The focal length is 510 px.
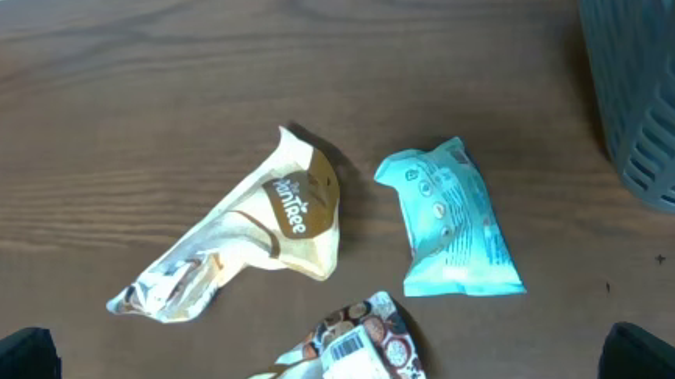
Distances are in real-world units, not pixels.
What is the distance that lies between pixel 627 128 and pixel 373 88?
0.209m

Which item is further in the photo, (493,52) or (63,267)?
(63,267)

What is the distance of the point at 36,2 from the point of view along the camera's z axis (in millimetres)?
624

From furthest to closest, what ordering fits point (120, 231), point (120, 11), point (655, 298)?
1. point (120, 11)
2. point (120, 231)
3. point (655, 298)

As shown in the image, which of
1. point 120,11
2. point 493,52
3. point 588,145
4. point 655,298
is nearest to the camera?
point 655,298

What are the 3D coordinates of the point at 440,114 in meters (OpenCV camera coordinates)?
(0.084, -0.063, 0.429)

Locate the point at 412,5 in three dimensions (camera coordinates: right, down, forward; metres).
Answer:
(0.068, -0.171, 0.473)

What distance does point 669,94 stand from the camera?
0.755 ft

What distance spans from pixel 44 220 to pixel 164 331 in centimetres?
19.4

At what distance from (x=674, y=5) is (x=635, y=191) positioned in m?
0.193

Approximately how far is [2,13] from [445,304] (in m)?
0.669

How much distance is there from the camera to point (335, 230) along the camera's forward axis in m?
0.385

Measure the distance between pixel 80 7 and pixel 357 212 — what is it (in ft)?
1.485

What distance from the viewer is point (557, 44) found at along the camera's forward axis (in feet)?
1.393

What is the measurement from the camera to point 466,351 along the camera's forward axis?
1.194 feet

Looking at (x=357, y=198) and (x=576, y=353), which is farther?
(x=357, y=198)

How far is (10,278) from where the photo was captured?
19.18 inches

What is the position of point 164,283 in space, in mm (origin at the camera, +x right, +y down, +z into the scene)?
(-129, 69, 367)

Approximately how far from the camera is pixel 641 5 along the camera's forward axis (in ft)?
0.756

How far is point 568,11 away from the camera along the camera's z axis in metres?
0.432

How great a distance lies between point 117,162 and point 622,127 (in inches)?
17.18

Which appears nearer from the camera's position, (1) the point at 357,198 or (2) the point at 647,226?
(2) the point at 647,226

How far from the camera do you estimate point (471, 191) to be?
1.191 feet
